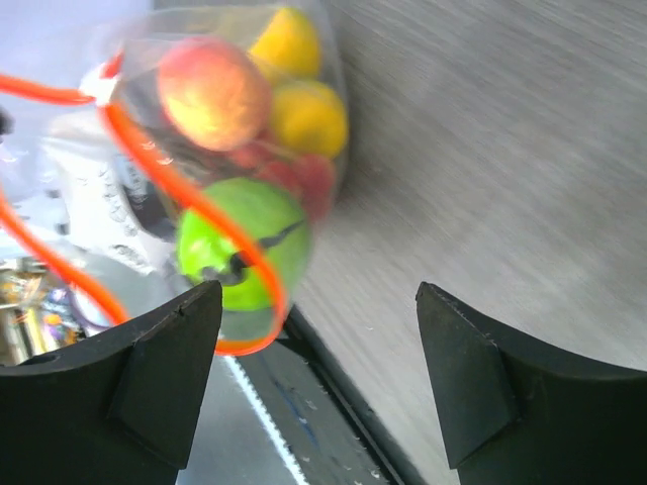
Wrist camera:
how far to the food at (214, 93) from the fingertips
(Unit: cm)
13.9 cm, roughly.

